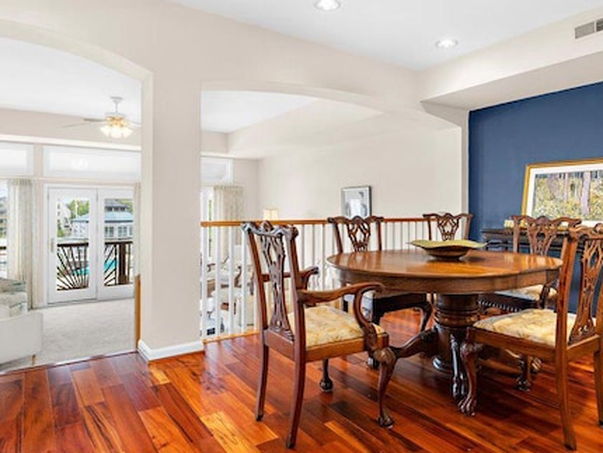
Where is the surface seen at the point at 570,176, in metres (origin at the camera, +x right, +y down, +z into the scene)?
(2.64, -0.50, 3.91)

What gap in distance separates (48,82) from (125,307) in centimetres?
393

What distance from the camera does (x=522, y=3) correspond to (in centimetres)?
296

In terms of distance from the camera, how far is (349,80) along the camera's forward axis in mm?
4061

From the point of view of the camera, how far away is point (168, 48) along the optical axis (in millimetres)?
3253

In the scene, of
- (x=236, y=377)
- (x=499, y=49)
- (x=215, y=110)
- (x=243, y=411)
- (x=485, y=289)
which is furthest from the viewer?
(x=215, y=110)

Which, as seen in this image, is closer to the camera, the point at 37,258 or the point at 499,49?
the point at 499,49

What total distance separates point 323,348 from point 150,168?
1.95 m

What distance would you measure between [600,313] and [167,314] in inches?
110

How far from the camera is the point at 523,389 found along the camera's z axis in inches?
97.5

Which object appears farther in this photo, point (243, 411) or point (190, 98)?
point (190, 98)

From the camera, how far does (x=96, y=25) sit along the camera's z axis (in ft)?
9.86

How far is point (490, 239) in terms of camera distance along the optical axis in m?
4.31

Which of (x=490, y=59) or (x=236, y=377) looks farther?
(x=490, y=59)

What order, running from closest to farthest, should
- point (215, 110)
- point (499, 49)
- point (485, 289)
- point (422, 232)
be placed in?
point (485, 289), point (499, 49), point (422, 232), point (215, 110)

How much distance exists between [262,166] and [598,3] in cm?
727

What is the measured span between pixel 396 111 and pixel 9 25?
11.1 feet

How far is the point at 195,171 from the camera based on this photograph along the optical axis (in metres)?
3.38

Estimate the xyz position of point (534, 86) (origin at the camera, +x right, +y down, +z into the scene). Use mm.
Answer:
(2261, -1358, 3863)

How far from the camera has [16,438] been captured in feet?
7.37

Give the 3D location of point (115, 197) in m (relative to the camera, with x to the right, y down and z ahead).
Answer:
(-3.43, -0.57, 8.41)

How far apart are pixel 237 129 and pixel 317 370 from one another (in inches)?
243

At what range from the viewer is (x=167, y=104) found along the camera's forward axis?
10.7 feet
